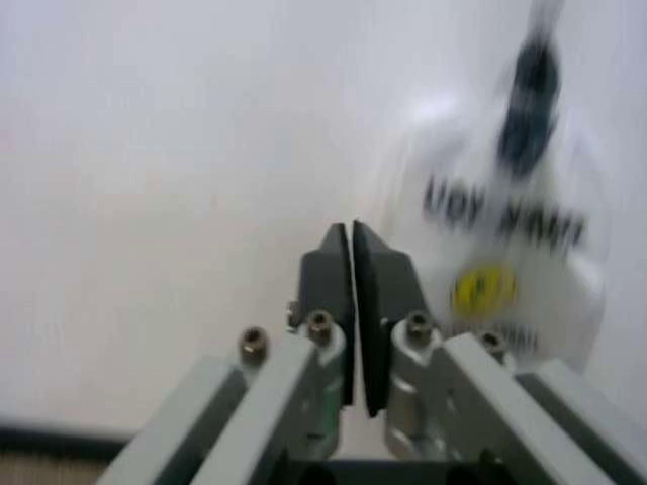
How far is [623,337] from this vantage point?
569 mm

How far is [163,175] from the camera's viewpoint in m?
0.437

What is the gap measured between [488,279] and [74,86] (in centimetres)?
57.6

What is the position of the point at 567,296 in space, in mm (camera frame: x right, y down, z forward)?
(355, 54, 470)

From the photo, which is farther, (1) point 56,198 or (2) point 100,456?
(2) point 100,456

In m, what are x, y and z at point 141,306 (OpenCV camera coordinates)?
(-0.270, 0.067, 0.486)

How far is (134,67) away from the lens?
399mm

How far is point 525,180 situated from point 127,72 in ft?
1.705

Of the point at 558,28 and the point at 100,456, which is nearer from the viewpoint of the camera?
the point at 558,28

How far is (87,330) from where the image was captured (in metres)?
0.491

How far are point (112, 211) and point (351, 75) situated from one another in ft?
1.150

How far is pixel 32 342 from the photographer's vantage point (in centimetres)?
49.0

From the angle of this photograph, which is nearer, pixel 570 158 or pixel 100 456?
pixel 570 158

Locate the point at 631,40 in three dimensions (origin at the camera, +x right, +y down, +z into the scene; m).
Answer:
(0.410, -0.205, 0.432)

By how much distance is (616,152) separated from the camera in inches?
18.62

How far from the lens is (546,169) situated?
17.16 inches

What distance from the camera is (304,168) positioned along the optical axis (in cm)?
44.7

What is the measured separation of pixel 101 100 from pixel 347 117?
31.2 centimetres

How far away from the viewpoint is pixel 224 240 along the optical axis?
468 millimetres

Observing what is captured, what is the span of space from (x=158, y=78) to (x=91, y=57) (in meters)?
0.078

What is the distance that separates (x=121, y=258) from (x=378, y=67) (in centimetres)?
40.6
